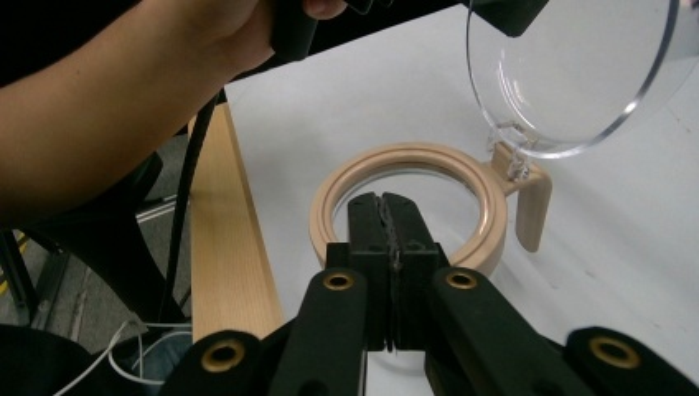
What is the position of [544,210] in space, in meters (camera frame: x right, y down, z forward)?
(0.093, 0.006, 0.170)

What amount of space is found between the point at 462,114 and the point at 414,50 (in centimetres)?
14.0

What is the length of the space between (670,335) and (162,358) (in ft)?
1.100

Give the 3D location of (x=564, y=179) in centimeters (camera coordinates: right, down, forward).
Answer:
(15.4, -1.3, 25.5)

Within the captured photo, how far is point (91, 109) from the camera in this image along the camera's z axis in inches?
9.02

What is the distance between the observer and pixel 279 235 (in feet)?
0.889

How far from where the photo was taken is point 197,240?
11.95 inches

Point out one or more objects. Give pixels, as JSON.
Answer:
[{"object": "ring", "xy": [404, 154]}]

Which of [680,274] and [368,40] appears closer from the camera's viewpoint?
[680,274]

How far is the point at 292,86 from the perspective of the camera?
41.6 centimetres

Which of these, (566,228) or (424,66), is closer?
(566,228)

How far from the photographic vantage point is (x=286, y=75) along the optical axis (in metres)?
0.437

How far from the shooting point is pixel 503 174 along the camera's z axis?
152 millimetres

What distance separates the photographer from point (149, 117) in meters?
0.240

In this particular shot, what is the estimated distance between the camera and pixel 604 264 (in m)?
0.207

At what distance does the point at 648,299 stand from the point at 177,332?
0.329 metres

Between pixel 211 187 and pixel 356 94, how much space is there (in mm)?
175

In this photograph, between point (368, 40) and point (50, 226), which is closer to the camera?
point (50, 226)
